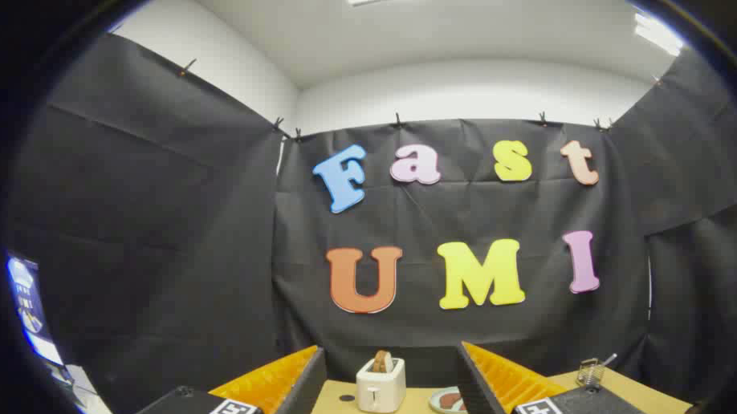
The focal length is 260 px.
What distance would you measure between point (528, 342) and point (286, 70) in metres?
3.150

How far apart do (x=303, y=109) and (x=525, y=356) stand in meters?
2.679

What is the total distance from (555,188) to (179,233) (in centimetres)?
161.9

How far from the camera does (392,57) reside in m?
2.209

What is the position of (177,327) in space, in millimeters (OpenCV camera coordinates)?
(-685, 437, 643)

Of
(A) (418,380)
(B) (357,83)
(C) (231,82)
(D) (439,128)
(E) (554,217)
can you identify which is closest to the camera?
(A) (418,380)

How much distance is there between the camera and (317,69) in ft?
7.720

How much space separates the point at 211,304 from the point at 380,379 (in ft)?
2.227

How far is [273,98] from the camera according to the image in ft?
7.144

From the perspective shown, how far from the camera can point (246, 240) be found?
3.403ft

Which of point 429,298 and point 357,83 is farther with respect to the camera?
point 357,83

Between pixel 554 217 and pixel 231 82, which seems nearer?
pixel 554 217

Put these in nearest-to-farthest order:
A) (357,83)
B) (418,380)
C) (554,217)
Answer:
(418,380), (554,217), (357,83)

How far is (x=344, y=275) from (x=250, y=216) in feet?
1.695

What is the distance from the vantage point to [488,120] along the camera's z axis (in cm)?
131.4

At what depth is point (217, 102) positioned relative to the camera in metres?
0.975

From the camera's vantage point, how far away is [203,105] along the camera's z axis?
89.7 centimetres

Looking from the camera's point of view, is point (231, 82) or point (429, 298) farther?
point (231, 82)

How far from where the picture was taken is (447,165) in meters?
1.220

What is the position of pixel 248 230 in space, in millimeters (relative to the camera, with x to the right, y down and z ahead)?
(-525, 101, 1065)

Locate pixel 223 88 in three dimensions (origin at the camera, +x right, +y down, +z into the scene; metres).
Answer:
(-1.132, -1.114, 1.633)

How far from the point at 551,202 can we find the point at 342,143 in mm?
1127

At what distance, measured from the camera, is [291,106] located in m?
2.429
